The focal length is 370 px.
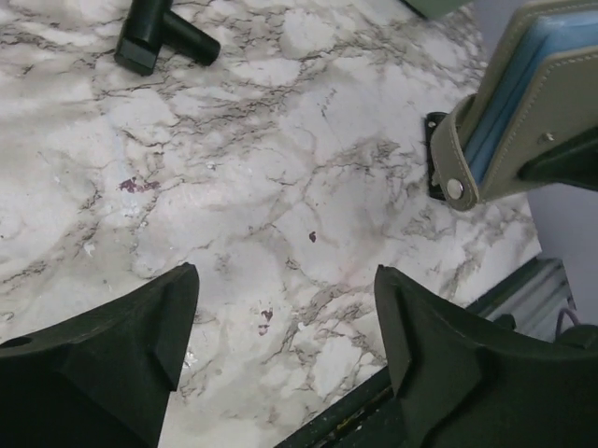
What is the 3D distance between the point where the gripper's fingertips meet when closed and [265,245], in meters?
0.145

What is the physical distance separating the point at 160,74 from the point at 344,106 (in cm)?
18.2

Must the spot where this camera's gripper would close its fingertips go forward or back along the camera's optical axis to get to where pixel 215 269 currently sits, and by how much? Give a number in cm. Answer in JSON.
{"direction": "forward", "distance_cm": 11.5}

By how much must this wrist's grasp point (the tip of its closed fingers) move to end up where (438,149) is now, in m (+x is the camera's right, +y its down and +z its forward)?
(0.083, -0.063, 0.056)

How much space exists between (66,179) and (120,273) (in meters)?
0.064

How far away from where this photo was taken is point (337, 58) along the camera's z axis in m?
0.376

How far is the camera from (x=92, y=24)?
0.240m

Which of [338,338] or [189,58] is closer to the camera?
[189,58]

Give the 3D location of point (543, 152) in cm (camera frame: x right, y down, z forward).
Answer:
(13.1, -4.1, 19.6)

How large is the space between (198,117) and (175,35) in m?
0.056

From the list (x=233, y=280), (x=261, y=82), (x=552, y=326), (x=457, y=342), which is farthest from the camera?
(x=552, y=326)

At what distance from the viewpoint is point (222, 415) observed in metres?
0.251

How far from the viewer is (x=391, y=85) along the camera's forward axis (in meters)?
0.423

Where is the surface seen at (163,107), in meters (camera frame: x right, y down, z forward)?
(-0.099, -0.086, 0.260)

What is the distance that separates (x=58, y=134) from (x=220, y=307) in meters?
0.151

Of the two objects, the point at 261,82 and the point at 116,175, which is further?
the point at 261,82

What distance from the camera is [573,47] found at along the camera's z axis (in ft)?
0.467

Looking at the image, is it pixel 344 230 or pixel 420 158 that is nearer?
pixel 344 230

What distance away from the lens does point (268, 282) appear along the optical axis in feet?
0.947

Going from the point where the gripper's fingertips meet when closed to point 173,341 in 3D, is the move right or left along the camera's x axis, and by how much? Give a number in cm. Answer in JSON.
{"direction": "left", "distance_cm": 3.5}

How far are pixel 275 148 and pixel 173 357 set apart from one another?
22.3 centimetres

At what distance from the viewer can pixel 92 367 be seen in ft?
0.243

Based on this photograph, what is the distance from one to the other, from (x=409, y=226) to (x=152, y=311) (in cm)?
34.2

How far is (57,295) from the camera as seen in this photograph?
8.14 inches

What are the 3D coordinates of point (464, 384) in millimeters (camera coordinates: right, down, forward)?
(31, 29, 69)

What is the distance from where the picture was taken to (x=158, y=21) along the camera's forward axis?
24.2 cm

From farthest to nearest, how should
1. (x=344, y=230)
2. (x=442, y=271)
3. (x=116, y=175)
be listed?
(x=442, y=271), (x=344, y=230), (x=116, y=175)
